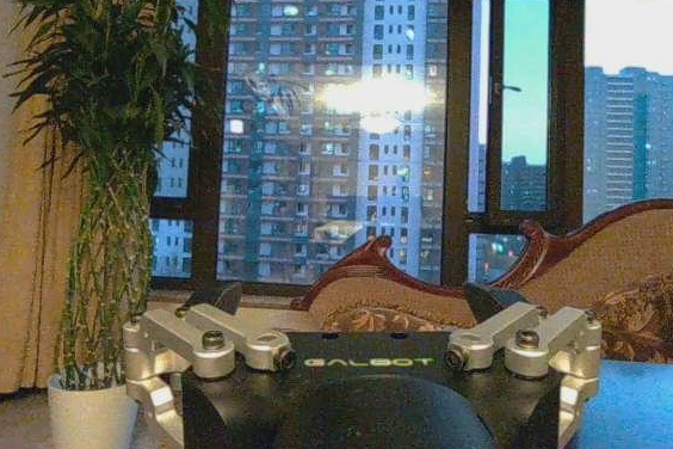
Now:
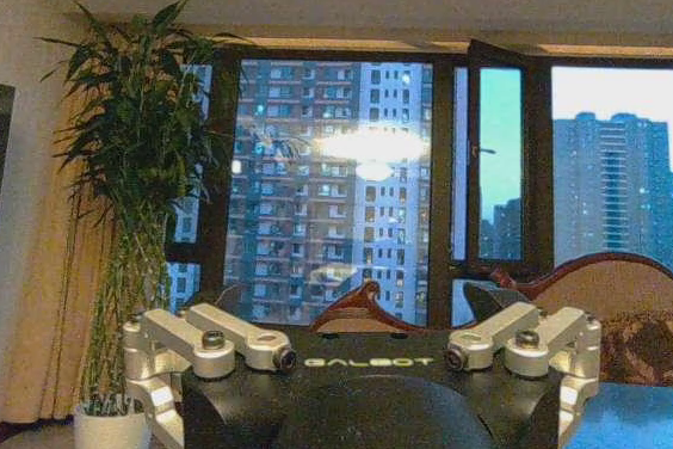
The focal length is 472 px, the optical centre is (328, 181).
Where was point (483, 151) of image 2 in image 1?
[508, 88]
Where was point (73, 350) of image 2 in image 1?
[54, 315]
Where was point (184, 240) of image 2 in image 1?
[173, 195]
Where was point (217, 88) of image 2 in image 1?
[204, 22]
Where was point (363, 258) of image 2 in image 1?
[367, 216]
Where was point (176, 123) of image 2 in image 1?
[150, 54]
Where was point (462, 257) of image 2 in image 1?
[481, 209]
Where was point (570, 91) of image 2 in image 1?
[606, 21]
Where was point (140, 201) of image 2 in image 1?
[112, 145]
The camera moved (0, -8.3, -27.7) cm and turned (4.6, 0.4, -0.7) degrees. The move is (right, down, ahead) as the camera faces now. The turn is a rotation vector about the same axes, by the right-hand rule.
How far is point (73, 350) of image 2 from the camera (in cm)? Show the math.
Match in image 1: (54, 315)
Lens distortion: small
Corrected for the turn = (54, 315) rotated by (-4.6, -0.4, 0.7) degrees = (40, 354)
Shift in x = 40 − 73 = -33 px
Pixels from centre = 40 − 328 = -288 px
Depth = (focal length × move right − pixels from centre × move ahead) / shift = (472 × 0 − (-288) × (-27.7)) / (-33) = (0 − 7977.6) / (-33) = -7977.6 / (-33) = 241.7 cm
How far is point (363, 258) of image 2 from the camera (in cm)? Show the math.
Match in image 1: (367, 216)
Lens distortion: small
Corrected for the turn = (367, 216) rotated by (-4.6, -0.4, 0.7) degrees = (363, 255)
Shift in y = 255 − 258 = -3 px, too small to triangulate
Depth by eye ≈ 280.3 cm
